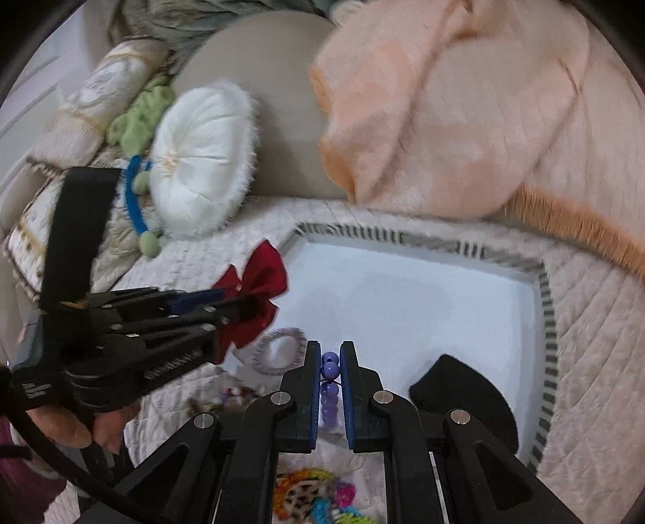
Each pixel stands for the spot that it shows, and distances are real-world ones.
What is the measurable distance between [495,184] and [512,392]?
0.824 ft

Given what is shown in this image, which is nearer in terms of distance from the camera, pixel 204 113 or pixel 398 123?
pixel 398 123

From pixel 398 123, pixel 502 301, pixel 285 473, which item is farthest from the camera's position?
pixel 398 123

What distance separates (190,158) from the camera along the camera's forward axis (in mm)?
403

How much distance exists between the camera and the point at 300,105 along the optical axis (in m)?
0.380

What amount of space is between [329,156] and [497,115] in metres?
0.260

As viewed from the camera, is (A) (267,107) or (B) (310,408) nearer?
(B) (310,408)

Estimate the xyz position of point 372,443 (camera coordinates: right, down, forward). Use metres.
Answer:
(0.015, 0.049, 0.065)

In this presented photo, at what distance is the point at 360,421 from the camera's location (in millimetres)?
71

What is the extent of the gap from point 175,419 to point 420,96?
0.515 metres

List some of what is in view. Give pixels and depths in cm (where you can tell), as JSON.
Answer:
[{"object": "pale lilac bracelet", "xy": [279, 350]}, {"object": "bow", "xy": [253, 290], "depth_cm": 17.9}, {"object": "tray", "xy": [546, 306]}, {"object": "black pouch", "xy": [463, 393], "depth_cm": 15.1}]

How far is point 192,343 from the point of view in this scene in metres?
0.105

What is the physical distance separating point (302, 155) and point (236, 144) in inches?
5.41

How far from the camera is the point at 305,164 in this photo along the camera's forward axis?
0.472 meters

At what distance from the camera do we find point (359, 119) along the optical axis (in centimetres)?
29.4

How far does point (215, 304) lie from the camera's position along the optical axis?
0.497 ft

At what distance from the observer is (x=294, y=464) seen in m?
0.170

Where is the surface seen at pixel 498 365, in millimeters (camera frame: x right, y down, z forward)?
(160, 73, 179)
